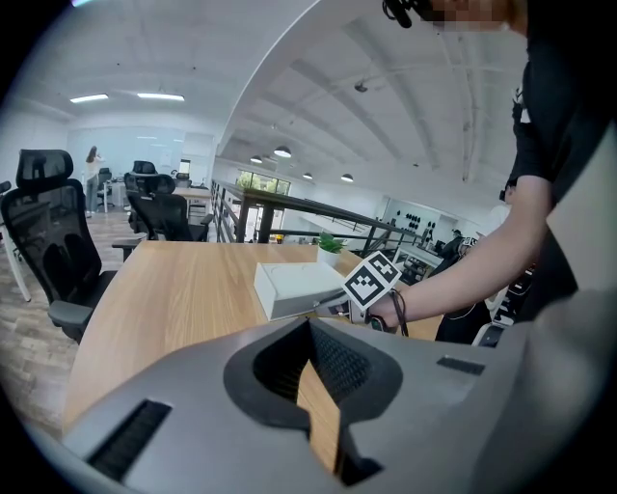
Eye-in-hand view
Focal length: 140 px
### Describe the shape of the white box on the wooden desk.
Rectangular and box-like

### What's the distance between the spot at pixel (293, 183) and the box near (295, 287)? I need it in feet. Just the number.
21.6

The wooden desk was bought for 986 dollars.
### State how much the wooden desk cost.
986 dollars

### The box near (295, 287) — depth? I need it in feet. Just the number.
1.2

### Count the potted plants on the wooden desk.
There is one potted plant on the desk.

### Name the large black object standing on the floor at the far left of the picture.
It is an office chair with a headrest.

